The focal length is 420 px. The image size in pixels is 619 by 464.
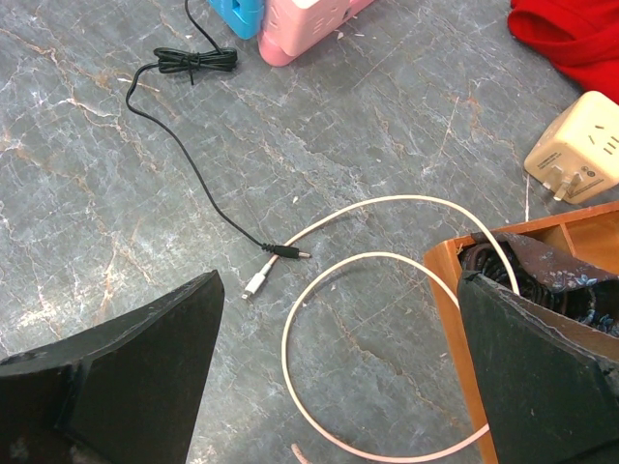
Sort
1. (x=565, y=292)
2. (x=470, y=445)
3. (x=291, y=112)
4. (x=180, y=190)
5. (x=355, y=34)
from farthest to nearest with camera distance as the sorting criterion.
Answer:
(x=355, y=34), (x=291, y=112), (x=180, y=190), (x=470, y=445), (x=565, y=292)

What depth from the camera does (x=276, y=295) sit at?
0.30 metres

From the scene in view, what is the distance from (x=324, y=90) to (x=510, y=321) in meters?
0.29

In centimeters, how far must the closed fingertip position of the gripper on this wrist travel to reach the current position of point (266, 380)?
16.4

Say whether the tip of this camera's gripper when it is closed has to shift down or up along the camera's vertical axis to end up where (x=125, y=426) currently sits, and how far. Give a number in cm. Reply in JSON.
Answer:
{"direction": "down", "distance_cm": 2.2}

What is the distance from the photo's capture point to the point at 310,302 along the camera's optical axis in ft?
0.98

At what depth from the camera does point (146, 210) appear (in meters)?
0.31

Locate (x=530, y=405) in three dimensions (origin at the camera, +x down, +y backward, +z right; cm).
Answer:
(3.9, -8.9, 5.0)

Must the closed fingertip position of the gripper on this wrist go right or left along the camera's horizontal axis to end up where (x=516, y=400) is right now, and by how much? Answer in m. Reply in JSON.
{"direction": "right", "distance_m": 0.039}

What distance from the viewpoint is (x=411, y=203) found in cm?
32.5

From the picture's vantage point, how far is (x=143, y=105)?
33.6 centimetres

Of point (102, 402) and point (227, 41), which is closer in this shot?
point (102, 402)

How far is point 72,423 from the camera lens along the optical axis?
0.231ft

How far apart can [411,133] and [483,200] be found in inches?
3.16

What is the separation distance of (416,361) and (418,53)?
0.858 feet

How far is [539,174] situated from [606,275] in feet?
0.40

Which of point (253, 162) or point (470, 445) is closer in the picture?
point (470, 445)

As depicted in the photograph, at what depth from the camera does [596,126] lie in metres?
0.29

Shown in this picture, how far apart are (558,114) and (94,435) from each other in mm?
405

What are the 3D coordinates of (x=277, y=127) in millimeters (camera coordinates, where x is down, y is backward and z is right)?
(-84, -337, -25)

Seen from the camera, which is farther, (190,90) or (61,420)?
(190,90)

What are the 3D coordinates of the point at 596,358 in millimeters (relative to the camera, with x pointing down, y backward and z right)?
(22, -69, 50)

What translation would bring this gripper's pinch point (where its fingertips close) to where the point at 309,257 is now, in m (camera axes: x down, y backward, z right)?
(0.002, -0.160, -0.010)

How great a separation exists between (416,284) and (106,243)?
0.735 ft

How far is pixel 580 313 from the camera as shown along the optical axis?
0.25m

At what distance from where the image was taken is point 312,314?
0.977ft

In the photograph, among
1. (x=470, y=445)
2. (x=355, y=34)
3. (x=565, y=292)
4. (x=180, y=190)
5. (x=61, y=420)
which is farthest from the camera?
(x=355, y=34)
